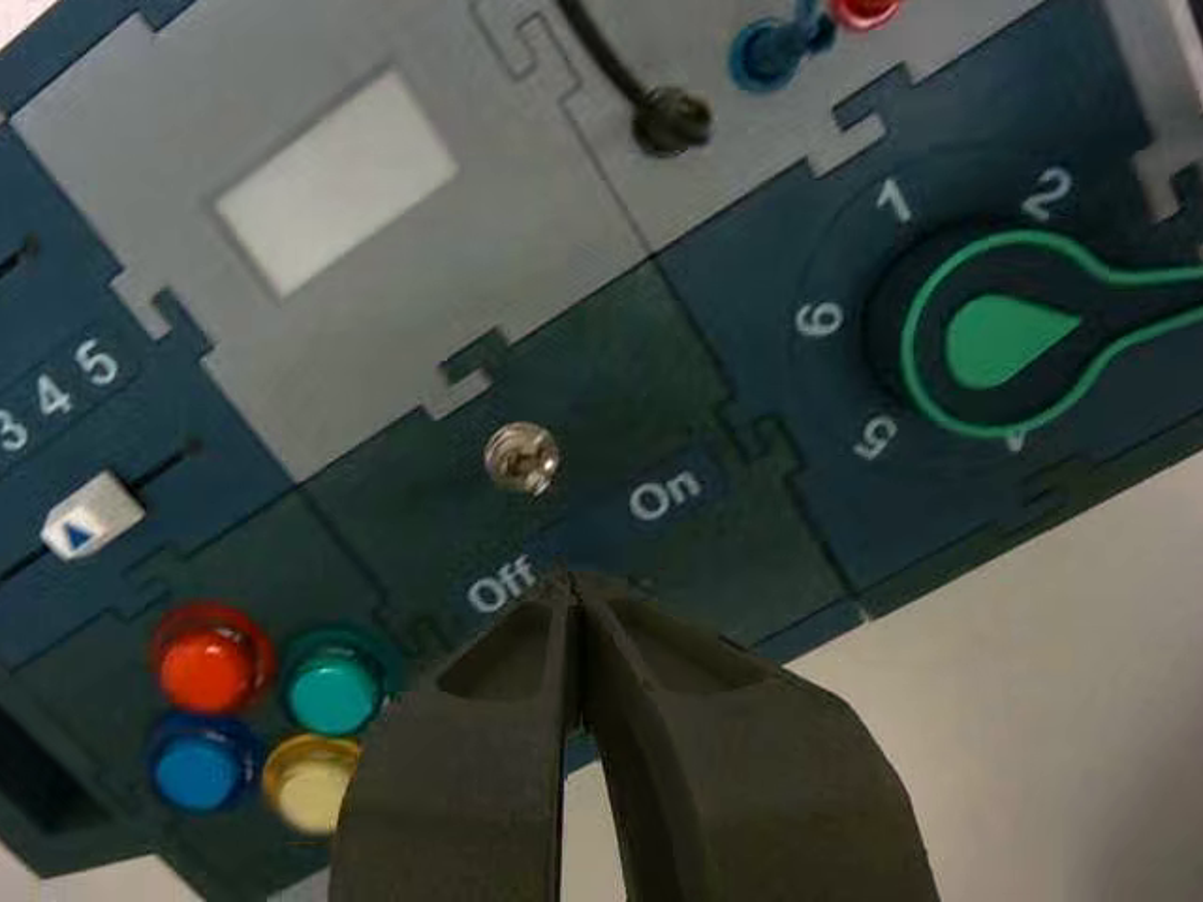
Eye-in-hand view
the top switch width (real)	0.018 m
